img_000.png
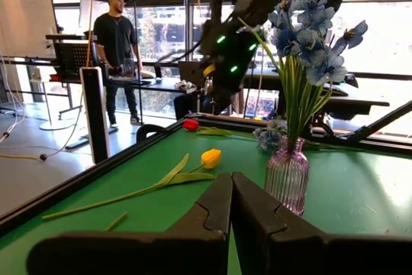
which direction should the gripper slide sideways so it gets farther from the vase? Left.
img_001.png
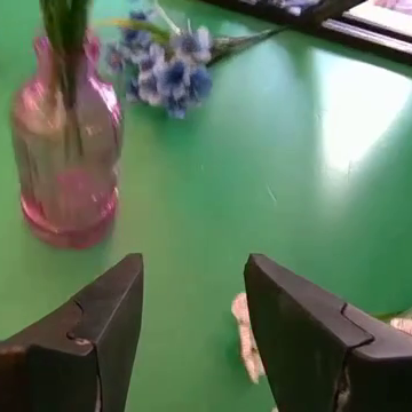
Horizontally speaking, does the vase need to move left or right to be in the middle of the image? Right.
